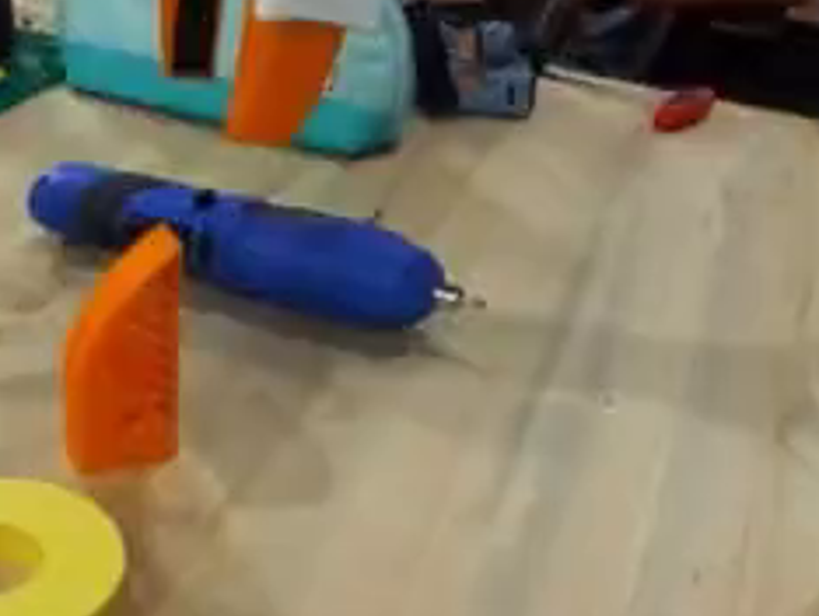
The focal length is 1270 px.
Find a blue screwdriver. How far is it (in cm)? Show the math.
Location: (327, 267)
Opposite edges: (237, 291), (256, 202)
Apparent size = √((256 − 237)² + (291 − 202)²) = 91 px
True size ≈ 4.2 cm
Depth = focal length × true size ÷ apparent size = 1270 × 4.2 ÷ 91 = 58.6 cm
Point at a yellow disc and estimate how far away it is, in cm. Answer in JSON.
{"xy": [8, 568], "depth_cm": 42.5}
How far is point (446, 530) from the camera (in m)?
0.473
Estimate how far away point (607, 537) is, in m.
0.479
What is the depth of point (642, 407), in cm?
55.9
